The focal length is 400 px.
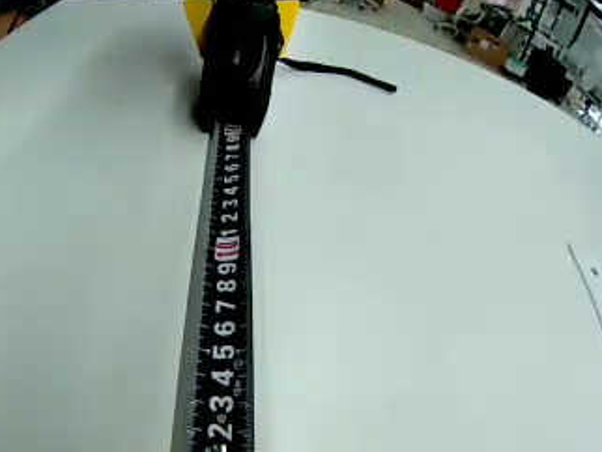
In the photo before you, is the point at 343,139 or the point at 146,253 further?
the point at 343,139

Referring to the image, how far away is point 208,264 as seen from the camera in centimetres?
16.5

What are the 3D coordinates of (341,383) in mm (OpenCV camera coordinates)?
(18, 63, 151)

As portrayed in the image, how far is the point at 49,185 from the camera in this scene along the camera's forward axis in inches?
7.23

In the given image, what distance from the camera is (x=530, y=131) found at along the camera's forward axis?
18.33 inches

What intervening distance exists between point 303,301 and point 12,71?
12.84 inches

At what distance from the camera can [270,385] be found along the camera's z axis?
0.142m

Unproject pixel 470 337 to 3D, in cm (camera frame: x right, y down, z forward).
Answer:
(9.0, 5.4, 18.8)

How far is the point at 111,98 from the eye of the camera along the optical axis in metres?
0.257

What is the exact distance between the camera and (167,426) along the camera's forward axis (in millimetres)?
120

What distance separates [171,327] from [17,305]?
0.069 m

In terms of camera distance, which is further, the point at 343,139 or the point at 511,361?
the point at 343,139

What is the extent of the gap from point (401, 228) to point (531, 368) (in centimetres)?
11.3

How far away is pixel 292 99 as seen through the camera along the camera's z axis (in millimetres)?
308

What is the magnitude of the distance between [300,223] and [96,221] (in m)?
0.104

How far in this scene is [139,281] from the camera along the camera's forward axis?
0.519 feet

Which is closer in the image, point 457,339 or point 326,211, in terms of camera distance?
point 457,339

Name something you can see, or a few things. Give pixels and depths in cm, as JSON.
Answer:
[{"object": "blade", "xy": [227, 333], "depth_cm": 14.4}, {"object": "case", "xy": [234, 58], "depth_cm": 21.9}]
